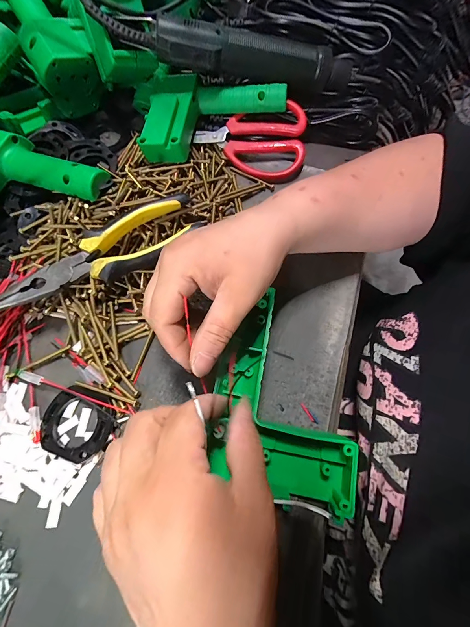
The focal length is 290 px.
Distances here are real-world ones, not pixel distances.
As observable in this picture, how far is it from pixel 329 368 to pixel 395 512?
0.099 meters

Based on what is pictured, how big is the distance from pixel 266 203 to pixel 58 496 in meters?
0.261

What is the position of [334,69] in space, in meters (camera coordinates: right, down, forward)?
(0.113, -0.278, 0.304)

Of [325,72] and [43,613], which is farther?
[325,72]

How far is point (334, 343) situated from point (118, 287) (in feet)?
0.652

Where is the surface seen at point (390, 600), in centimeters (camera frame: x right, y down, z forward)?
(8.8, 15.8, 18.0)

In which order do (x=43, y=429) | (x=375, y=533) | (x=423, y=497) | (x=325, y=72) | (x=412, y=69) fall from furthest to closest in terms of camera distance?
1. (x=412, y=69)
2. (x=325, y=72)
3. (x=43, y=429)
4. (x=375, y=533)
5. (x=423, y=497)

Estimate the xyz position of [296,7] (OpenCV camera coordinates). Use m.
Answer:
(0.074, -0.368, 0.315)

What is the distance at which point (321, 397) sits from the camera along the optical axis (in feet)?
0.810

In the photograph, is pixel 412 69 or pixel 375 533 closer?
pixel 375 533

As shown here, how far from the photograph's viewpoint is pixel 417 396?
0.205 metres

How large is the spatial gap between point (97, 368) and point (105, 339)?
2.4cm

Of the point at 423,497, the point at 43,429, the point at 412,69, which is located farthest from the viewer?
the point at 412,69

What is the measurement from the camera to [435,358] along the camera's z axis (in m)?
0.204

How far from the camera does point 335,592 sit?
251mm

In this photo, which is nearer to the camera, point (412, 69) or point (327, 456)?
point (327, 456)

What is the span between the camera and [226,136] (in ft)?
1.047

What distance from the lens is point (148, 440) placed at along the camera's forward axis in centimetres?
16.7

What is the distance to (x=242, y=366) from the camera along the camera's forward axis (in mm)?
233

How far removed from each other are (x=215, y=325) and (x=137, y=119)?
32.6 centimetres

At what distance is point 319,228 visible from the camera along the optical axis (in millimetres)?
203

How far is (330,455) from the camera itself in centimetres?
22.4

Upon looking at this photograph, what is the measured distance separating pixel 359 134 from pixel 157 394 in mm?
350
